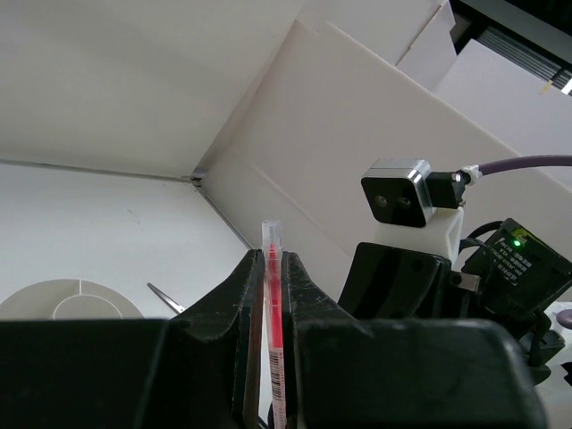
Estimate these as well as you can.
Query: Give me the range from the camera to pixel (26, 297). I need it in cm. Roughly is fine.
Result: It's 34 cm away.
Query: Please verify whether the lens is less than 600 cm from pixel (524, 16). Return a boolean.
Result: true
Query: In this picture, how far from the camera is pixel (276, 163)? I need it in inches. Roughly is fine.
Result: 37 in.
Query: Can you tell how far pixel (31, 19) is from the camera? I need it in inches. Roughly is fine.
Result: Somewhere near 19 in.
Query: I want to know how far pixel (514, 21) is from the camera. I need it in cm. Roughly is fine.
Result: Somewhere near 284 cm.
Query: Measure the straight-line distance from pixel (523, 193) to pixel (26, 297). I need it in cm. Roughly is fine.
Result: Estimated: 79 cm.
